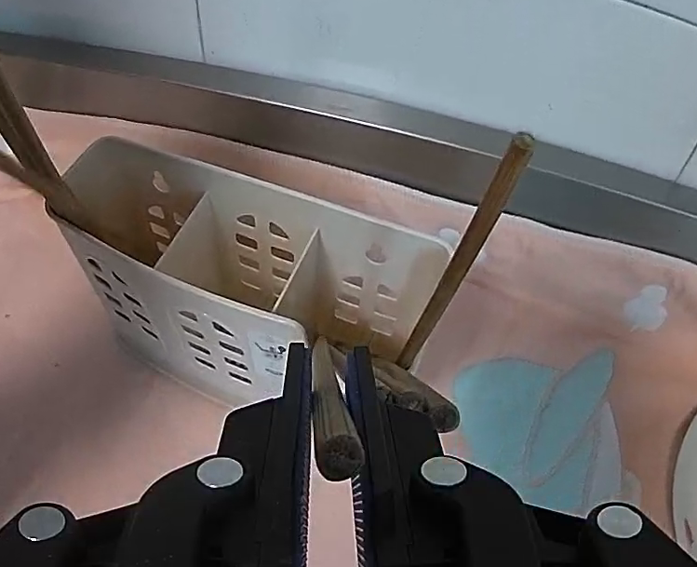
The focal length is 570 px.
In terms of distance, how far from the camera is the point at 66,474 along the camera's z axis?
31.9 centimetres

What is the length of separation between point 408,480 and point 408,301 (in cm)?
21.4

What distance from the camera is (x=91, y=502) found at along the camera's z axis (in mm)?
312

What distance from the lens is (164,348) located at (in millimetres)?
331

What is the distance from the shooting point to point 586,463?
0.345 metres

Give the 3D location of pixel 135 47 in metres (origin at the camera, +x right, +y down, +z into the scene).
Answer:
(-0.157, -0.171, 0.374)

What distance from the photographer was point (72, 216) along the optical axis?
0.835ft

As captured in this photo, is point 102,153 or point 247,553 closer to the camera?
point 247,553

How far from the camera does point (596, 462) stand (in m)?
0.345

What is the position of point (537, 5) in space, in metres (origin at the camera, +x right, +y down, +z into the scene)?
(0.103, -0.146, 0.268)

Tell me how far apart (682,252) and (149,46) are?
40.2cm

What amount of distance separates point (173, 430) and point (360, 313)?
14.2 cm

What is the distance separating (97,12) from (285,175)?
18.9 cm

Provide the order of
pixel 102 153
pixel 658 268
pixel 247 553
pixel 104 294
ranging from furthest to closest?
pixel 658 268 > pixel 104 294 > pixel 102 153 > pixel 247 553

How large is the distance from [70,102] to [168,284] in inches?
10.15

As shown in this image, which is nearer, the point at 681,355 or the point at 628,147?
the point at 628,147

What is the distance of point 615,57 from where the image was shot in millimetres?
277

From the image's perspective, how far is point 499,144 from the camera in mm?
339

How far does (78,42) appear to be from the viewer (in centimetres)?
38.4

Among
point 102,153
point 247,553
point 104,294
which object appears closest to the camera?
point 247,553

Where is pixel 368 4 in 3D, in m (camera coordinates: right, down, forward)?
(0.013, -0.159, 0.300)

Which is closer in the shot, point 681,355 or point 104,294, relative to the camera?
point 104,294

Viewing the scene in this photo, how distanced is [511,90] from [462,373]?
0.609 feet
